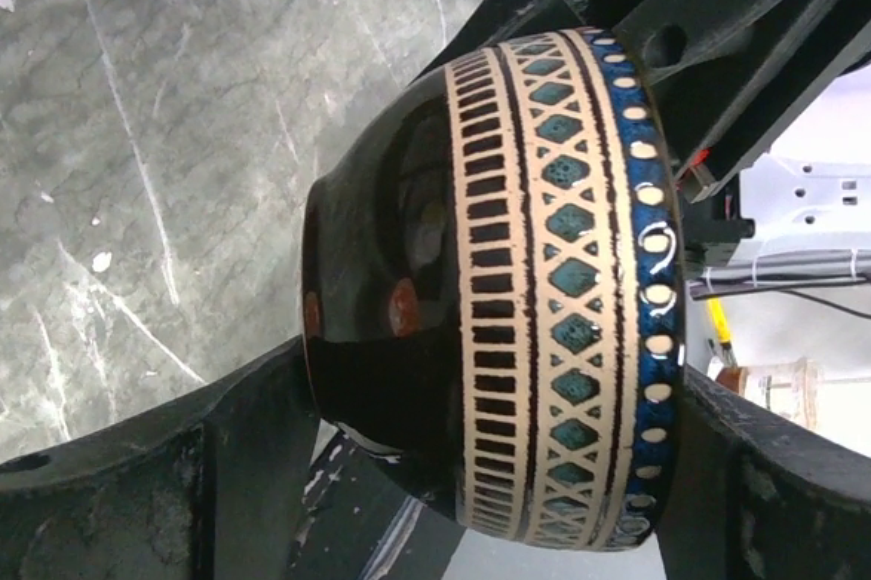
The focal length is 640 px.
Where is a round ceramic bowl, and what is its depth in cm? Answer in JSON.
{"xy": [493, 282], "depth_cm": 9.8}
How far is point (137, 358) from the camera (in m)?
0.247
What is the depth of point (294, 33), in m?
0.324
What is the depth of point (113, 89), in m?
0.248
